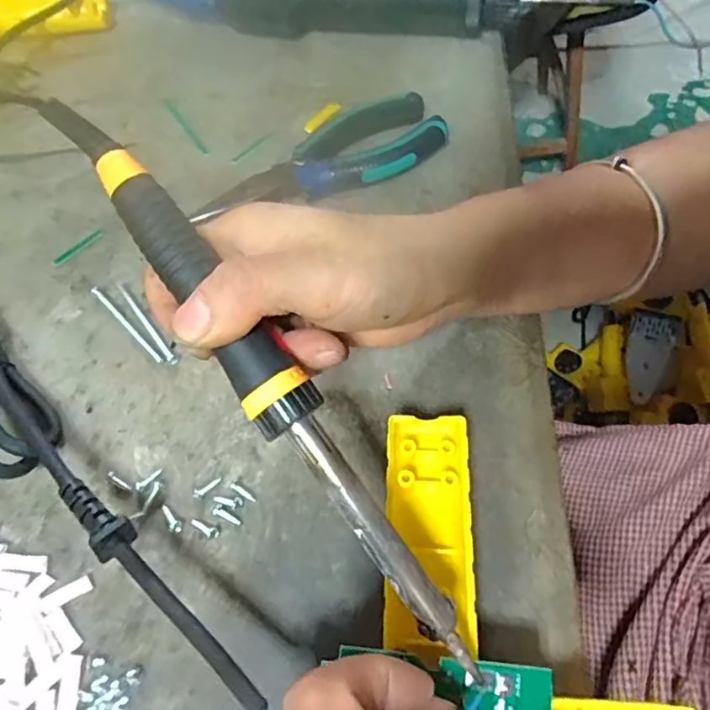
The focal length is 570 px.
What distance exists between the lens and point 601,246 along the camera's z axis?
0.801 ft

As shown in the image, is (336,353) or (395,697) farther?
(336,353)

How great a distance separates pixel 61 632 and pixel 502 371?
8.83 inches

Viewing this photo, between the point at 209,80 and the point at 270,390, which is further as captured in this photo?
the point at 209,80

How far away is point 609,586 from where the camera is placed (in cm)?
39.7

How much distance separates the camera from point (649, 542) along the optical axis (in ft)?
1.290

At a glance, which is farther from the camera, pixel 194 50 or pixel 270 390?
pixel 194 50

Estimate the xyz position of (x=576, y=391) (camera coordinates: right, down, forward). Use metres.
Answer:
(0.411, 0.068, 1.052)

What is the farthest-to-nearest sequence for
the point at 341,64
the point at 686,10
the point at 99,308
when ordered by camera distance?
the point at 686,10, the point at 341,64, the point at 99,308

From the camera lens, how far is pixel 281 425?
185mm

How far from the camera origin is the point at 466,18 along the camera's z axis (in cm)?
36.9

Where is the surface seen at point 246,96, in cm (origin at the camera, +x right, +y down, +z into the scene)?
(-7.5, -17.7, 38.8)

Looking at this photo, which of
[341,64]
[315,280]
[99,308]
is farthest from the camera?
[341,64]

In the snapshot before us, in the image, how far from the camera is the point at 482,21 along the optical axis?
369 mm

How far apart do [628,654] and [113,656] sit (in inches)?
12.12

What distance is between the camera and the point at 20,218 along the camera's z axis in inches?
13.49

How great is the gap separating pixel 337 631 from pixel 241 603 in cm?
4.2

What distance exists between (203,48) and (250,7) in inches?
1.81

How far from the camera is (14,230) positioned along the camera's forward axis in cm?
33.9

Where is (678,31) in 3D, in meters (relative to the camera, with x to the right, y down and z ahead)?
(0.910, -0.910, 1.596)

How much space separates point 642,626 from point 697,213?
0.262 m

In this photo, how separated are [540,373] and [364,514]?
12.7 cm

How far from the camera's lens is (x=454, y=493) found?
226 mm
